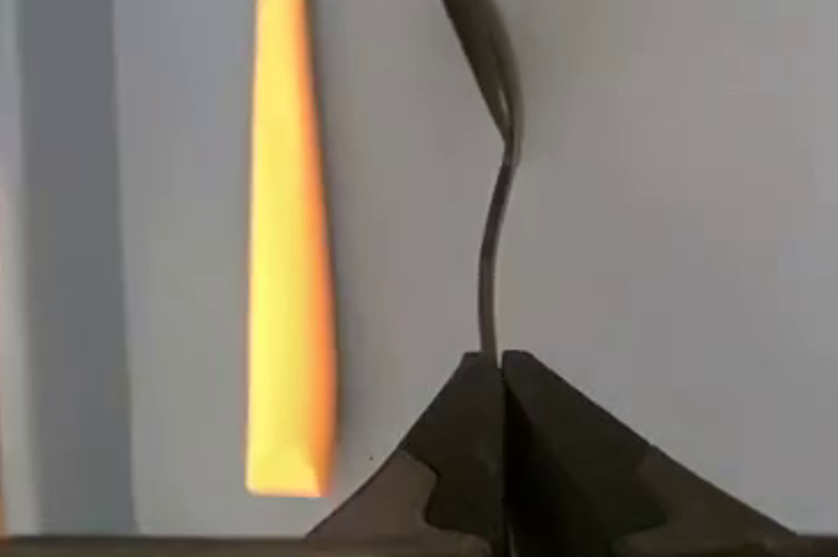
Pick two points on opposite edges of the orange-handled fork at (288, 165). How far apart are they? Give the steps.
Actual size ≈ 1.5 cm
Edge pixels: (253, 165), (324, 165)
Size in the image = 324 - 253 = 71 px
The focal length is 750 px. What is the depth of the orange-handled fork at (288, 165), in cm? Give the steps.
Depth = focal length * actual size / size in the image = 750 * 1.5 / 71 = 15.8 cm
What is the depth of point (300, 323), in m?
0.160
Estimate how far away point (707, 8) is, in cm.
14.0
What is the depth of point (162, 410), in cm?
17.9
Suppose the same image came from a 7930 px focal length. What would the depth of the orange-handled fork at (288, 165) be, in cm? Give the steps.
Depth = focal length * actual size / size in the image = 7930 * 1.5 / 71 = 167.5 cm
